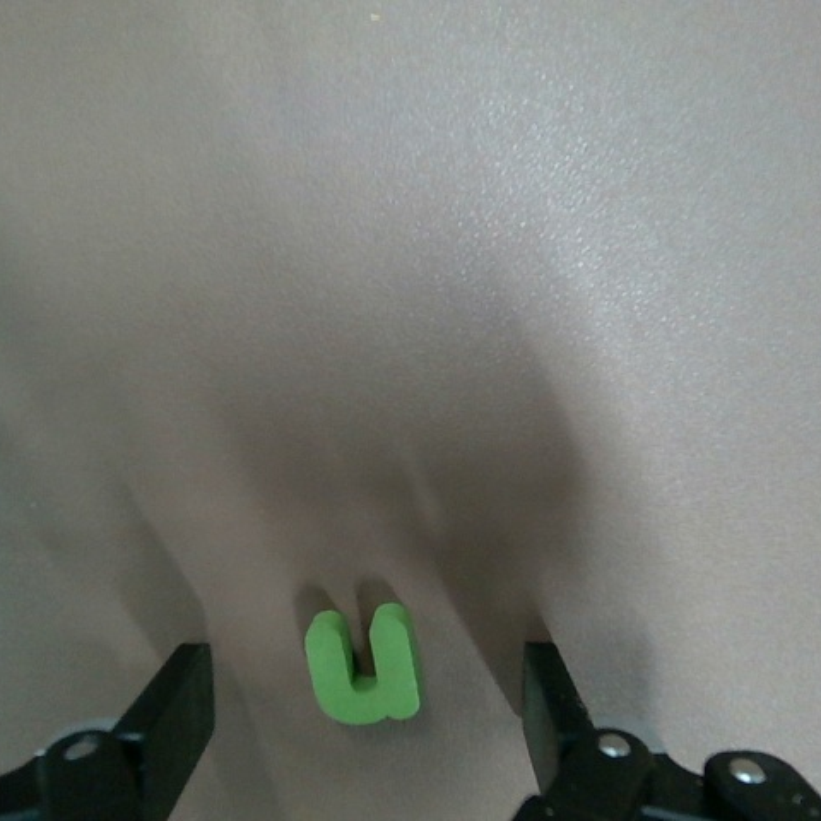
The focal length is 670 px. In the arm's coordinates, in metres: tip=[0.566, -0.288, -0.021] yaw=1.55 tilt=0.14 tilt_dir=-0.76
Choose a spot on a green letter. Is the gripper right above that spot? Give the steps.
Green letter: at (361, 698)
Spot straight below the gripper: (365, 668)
Gap right in the picture ≈ 0.001 m
Gap up in the picture ≈ 0.002 m
Picture right, in the arm's axes = (cos(yaw), sin(yaw)) = (cos(1.55), sin(1.55)) = (0.021, 1.000)
Picture up, in the arm's axes = (-sin(yaw), cos(yaw)) = (-1.000, 0.021)
Move = gap right × picture right + gap up × picture up = 0.001 × (0.021, 1.000) + 0.002 × (-1.000, 0.021) = (-0.002, 0.001) m
Goal = tip + move = (0.566, -0.288) + (-0.002, 0.001) = (0.564, -0.287) m
Length of the move = √((-0.002)² + 0.001²) = 0.002 m
Lined up (within 0.02 m)? 0.002 < 0.02, so yes
